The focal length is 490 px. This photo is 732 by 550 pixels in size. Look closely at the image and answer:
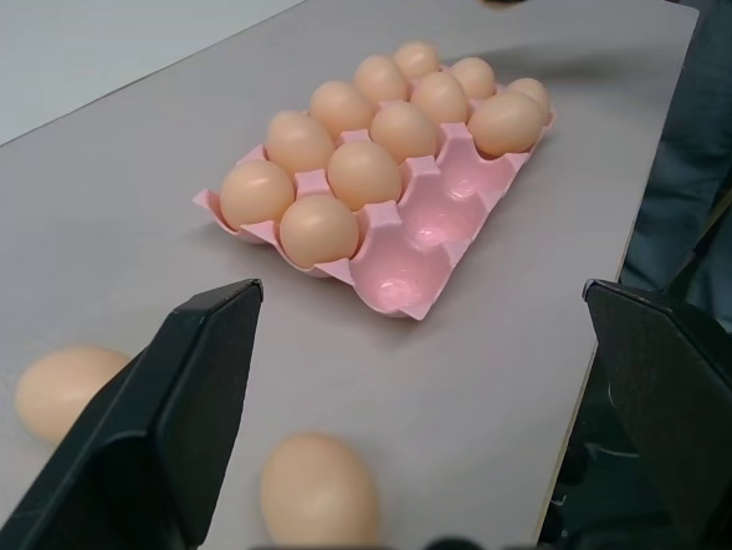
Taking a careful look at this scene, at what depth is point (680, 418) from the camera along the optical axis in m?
0.072

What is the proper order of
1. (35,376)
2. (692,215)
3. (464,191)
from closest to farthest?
(35,376)
(464,191)
(692,215)

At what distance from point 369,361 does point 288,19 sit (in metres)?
0.381

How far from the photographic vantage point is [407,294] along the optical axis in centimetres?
23.3

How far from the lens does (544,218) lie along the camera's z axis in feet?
0.966

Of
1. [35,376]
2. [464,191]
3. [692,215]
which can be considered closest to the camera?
[35,376]

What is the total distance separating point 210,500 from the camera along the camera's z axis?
7.5cm

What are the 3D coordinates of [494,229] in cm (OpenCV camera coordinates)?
(7.5, -2.6, 28.6)

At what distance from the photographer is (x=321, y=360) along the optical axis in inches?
8.55

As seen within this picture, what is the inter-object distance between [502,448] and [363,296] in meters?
0.087

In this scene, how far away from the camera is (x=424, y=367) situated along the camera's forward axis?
0.712 ft

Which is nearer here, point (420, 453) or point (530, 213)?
point (420, 453)

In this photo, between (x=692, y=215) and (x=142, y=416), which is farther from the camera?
(x=692, y=215)

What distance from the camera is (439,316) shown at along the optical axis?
0.238 m

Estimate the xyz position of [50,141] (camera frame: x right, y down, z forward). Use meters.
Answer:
(-0.199, -0.084, 0.310)

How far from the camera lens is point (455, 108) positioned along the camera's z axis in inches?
12.05

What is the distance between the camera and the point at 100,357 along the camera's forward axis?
186 millimetres

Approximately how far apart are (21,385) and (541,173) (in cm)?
30.3

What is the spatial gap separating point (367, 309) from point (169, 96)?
23.5 cm

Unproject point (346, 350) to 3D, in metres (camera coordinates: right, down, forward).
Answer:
(-0.009, 0.034, 0.222)

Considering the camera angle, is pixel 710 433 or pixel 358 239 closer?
pixel 710 433

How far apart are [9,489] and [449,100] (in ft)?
0.951

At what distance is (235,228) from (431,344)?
0.370 ft
